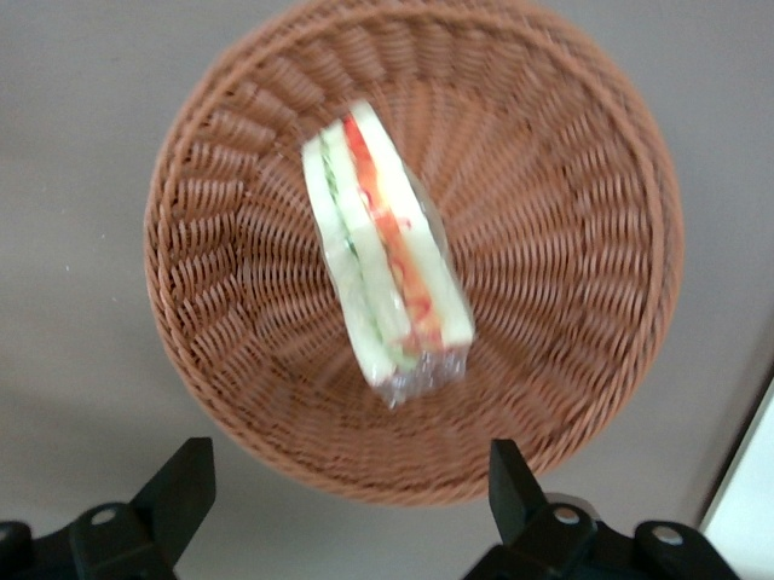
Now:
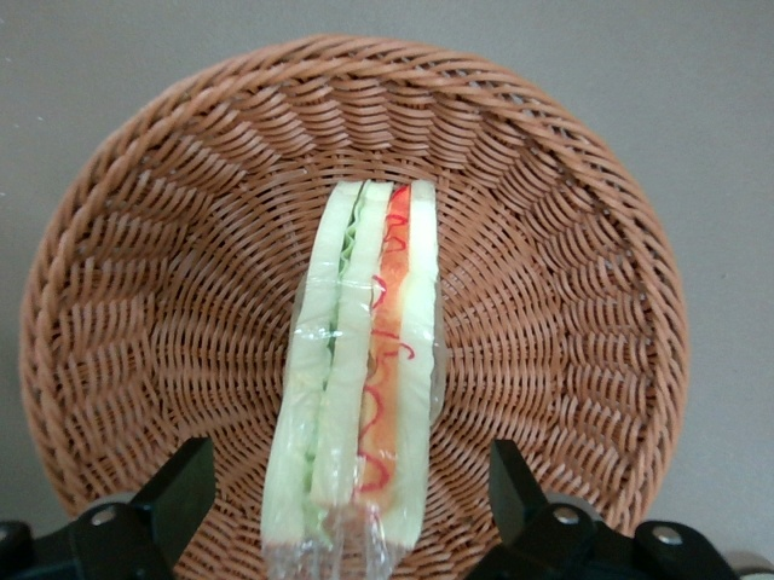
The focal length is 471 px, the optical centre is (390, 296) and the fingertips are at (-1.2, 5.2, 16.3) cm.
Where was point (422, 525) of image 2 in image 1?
[471, 328]
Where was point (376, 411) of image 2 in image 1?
[402, 271]
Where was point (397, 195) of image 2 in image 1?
[347, 126]
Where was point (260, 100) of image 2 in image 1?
[216, 125]
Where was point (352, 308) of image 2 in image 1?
[355, 220]
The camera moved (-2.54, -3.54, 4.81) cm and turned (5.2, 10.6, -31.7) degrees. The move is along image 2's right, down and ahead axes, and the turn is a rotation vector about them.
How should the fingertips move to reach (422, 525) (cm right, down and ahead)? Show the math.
In image 1: (471, 328)
Lens distortion: small
Without the rotation = (471, 328) rotated by (-5.2, -10.6, 31.7) degrees = (347, 383)
Parallax in y = 383 - 525 = -142 px
Pixels from centre = 383 - 296 = 87 px
Depth = (focal length · move down - pixels from centre · move ahead) / parallax = (471 · (-3.54) - 87 · 4.81) / (-142) = (-1667.34 - 418.47) / (-142) = -2085.81 / (-142) = 14.7 cm
Right of the camera = (x - centre x) · depth / focal length = (422 - 390) · 14.7 / 471 = 1.0 cm
Down from the camera = (y - centre y) · depth / focal length = (525 - 296) · 14.7 / 471 = 7.1 cm
Offset = (right, down, depth) - fingertips = (1.0, 7.1, 14.7) - (-1.2, 5.2, 16.3) = (2.2, 1.9, -1.6) cm
Would the fingertips close on that exact spot? maybe
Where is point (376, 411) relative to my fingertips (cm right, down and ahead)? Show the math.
In image 1: (402, 271)
Lens distortion: small
Without the rotation = (402, 271) rotated by (-5.2, -10.6, 31.7) degrees = (319, 298)
Parallax in y = 298 - 411 = -113 px
Pixels from centre = 298 - 296 = 2 px
Depth = (focal length · move down - pixels from centre · move ahead) / parallax = (471 · (-3.54) - 2 · 4.81) / (-113) = (-1667.34 - 9.62) / (-113) = -1676.96 / (-113) = 14.8 cm
Right of the camera = (x - centre x) · depth / focal length = (376 - 390) · 14.8 / 471 = -0.4 cm
Down from the camera = (y - centre y) · depth / focal length = (411 - 296) · 14.8 / 471 = 3.6 cm
Offset = (right, down, depth) - fingertips = (-0.4, 3.6, 14.8) - (-1.2, 5.2, 16.3) = (0.8, -1.6, -1.5) cm
Would the fingertips close on that exact spot? maybe
